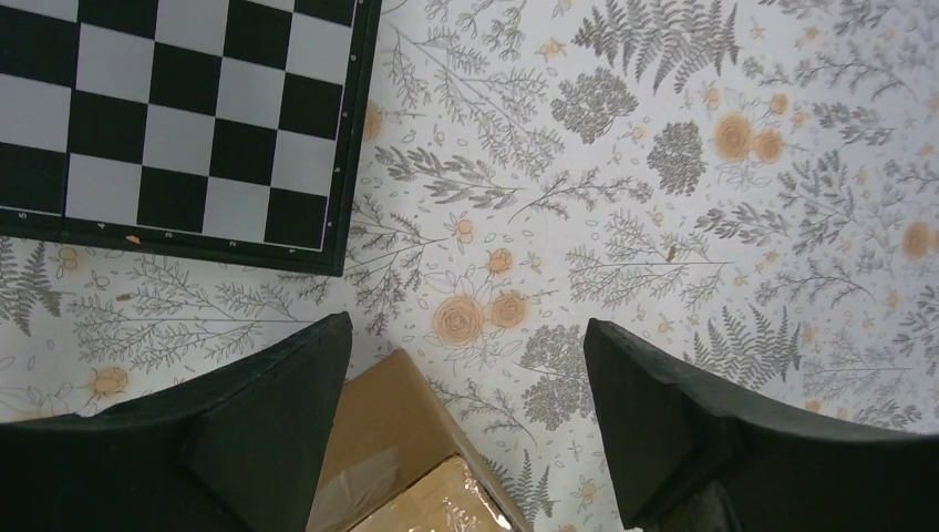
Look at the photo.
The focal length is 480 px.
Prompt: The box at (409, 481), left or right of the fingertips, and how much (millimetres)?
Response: left 24

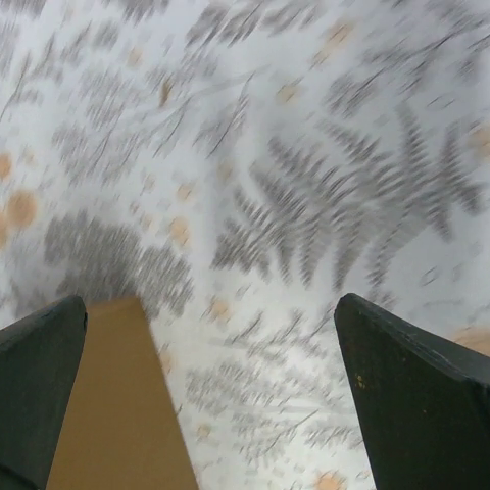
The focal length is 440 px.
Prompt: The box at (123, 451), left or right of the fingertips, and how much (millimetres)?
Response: left 55

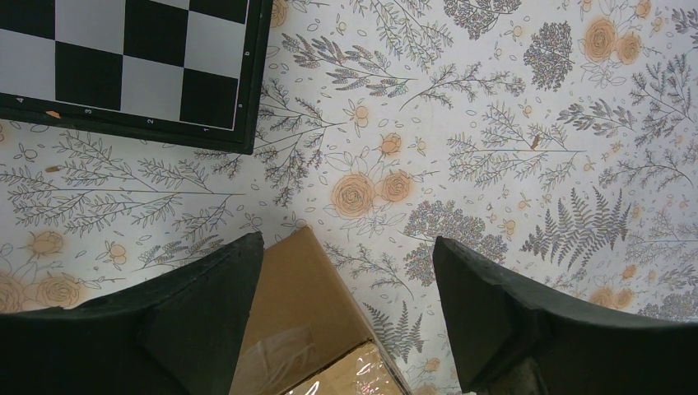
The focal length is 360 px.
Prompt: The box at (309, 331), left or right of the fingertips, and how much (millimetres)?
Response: left 19

